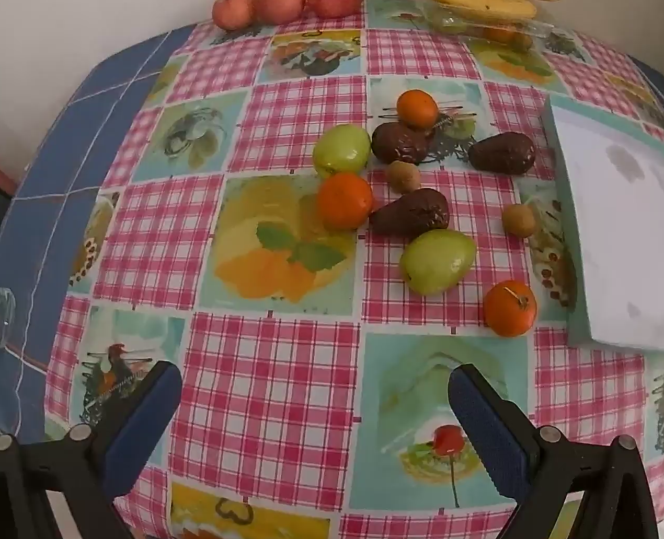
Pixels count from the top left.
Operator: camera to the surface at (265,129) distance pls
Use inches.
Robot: 11
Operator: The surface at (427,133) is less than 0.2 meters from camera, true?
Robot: No
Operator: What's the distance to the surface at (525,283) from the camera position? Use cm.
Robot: 20
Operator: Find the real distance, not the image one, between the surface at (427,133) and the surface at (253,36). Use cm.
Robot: 30
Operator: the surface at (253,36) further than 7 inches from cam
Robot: Yes
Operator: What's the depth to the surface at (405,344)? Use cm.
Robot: 19
